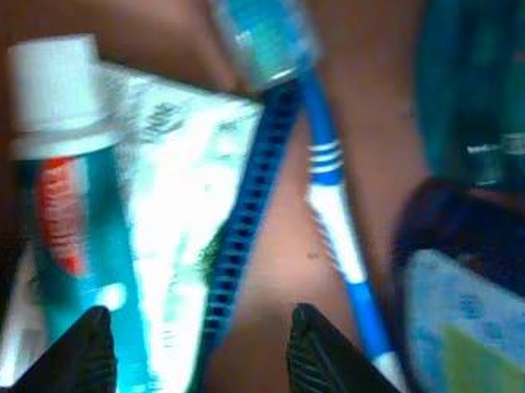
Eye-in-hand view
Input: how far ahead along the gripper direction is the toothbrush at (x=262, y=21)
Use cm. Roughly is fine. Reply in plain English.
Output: Looking down the gripper's axis, the fingertips are behind the toothbrush at (x=262, y=21) by 8 cm.
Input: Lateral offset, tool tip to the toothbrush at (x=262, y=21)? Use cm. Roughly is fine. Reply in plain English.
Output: Centering the tool tip on the toothbrush at (x=262, y=21) calls for a sideways translation of 2 cm to the right.
